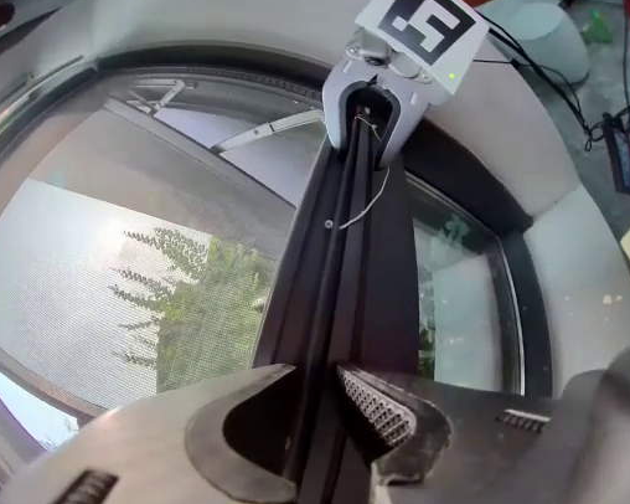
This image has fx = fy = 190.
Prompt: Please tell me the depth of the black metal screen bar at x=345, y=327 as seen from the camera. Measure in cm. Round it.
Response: Estimated at 11 cm.

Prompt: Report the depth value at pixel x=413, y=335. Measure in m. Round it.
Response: Maybe 0.13 m.

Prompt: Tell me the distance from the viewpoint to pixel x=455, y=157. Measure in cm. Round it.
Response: 39 cm, roughly.

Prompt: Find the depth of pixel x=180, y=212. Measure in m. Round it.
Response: It's roughly 0.42 m from the lens.

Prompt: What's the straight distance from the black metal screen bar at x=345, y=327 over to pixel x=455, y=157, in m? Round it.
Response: approx 0.53 m

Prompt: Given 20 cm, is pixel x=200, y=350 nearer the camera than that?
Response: No.

